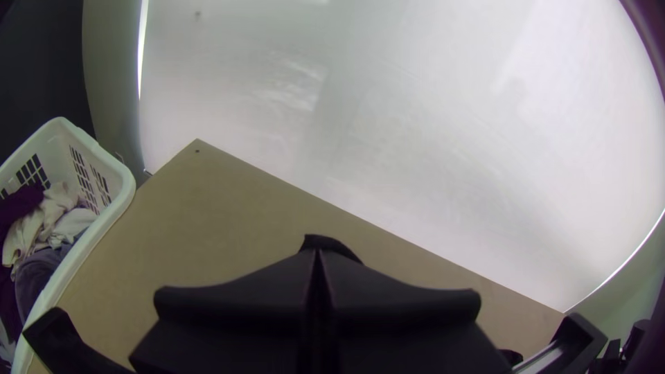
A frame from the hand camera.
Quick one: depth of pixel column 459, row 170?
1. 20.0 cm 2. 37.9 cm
2.
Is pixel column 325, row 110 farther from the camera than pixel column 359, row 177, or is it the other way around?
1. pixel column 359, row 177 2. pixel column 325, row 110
1.
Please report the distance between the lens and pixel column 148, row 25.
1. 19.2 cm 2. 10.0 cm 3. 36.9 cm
3.
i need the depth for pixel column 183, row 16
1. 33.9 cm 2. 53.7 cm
1.
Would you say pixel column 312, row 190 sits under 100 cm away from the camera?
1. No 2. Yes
2.
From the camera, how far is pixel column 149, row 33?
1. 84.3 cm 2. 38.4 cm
2.
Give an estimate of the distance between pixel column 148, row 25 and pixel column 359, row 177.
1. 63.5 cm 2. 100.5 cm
1.
